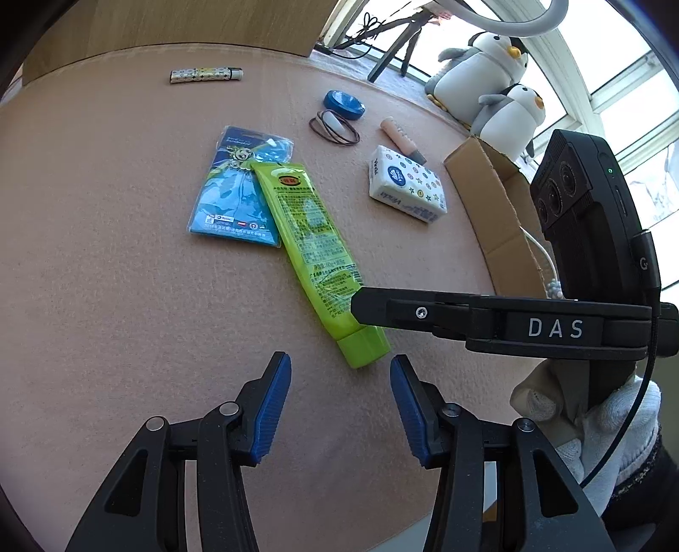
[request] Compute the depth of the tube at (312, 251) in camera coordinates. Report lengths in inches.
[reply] 6 inches
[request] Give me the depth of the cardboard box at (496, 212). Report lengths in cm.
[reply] 25 centimetres
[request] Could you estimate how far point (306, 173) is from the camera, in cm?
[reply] 20 centimetres
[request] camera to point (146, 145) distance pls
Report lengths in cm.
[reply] 14 centimetres
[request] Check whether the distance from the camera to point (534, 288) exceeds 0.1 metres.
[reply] yes
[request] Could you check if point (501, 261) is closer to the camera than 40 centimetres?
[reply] yes
